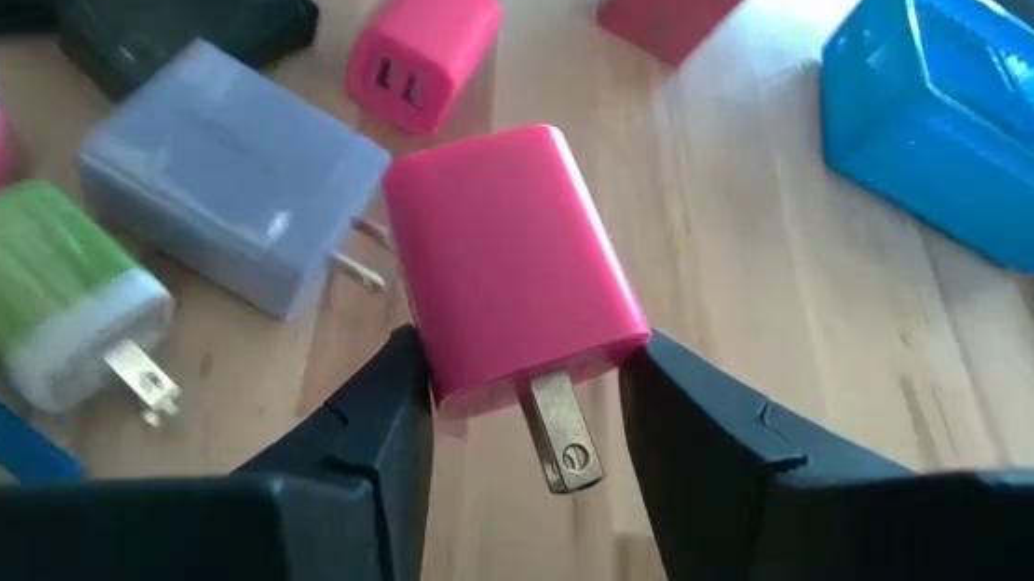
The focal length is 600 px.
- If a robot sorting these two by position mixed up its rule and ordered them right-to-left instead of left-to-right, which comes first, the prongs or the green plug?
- The prongs.
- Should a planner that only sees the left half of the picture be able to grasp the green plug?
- Yes.
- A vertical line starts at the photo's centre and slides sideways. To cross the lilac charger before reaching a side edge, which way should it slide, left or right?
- Left.
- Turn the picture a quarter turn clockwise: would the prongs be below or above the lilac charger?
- Below.
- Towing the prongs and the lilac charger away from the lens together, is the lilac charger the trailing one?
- No.
